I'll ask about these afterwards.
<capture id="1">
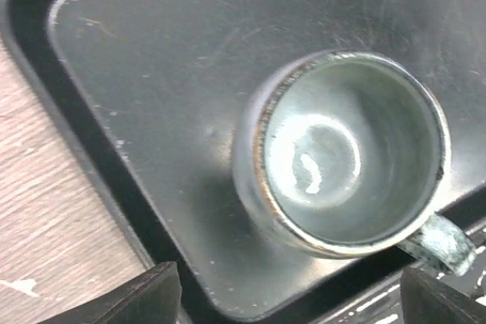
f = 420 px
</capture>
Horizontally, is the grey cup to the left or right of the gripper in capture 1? Right
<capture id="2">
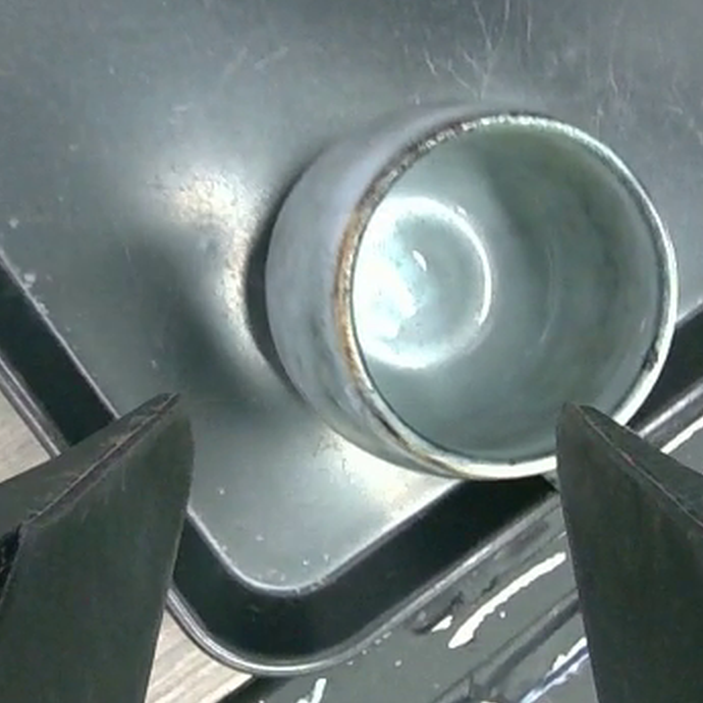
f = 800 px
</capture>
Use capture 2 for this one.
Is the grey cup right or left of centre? Right
